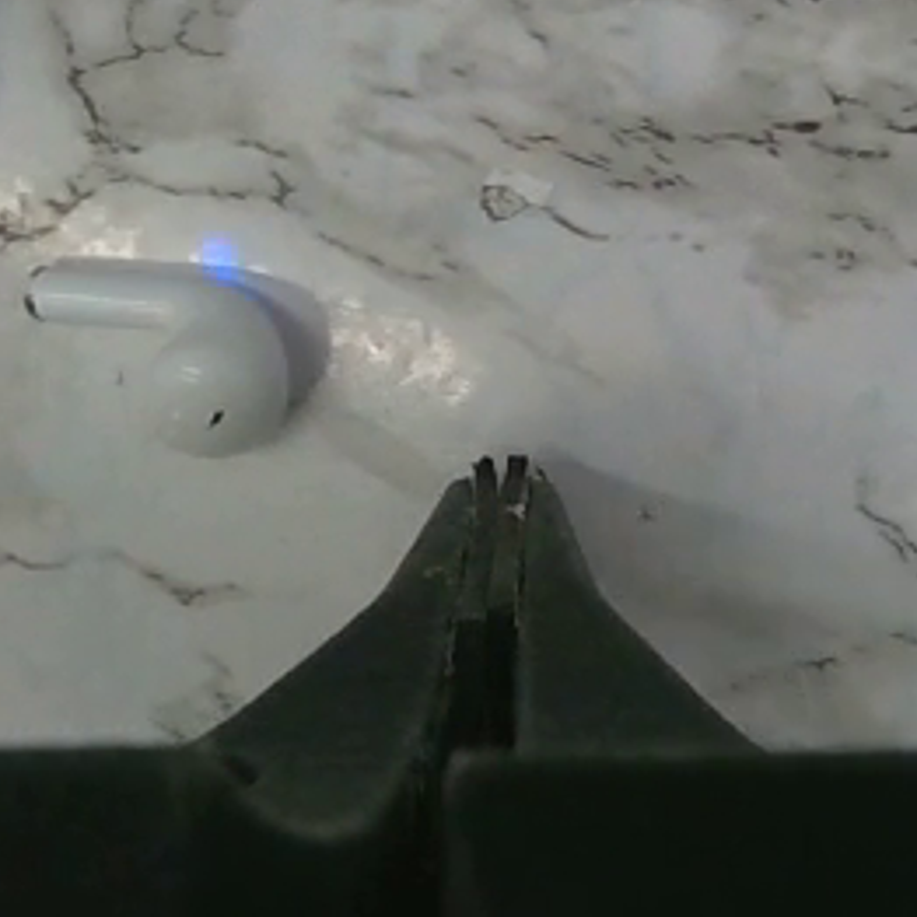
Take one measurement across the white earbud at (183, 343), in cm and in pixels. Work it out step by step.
Physical size ≈ 2.8 cm
Edges: (97, 261), (275, 429)
Size in pixels = √((275 - 97)² + (429 - 261)²) = 245 px
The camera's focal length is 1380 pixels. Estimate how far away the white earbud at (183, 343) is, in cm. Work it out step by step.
Distance = focal length · physical size / size in pixels = 1380 · 2.8 / 245 = 15.8 cm
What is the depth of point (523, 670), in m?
0.094
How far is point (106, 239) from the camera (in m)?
0.153
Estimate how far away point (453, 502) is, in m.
0.142
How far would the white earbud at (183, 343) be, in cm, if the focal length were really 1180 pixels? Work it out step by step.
Distance = focal length · physical size / size in pixels = 1180 · 2.8 / 245 = 13.5 cm
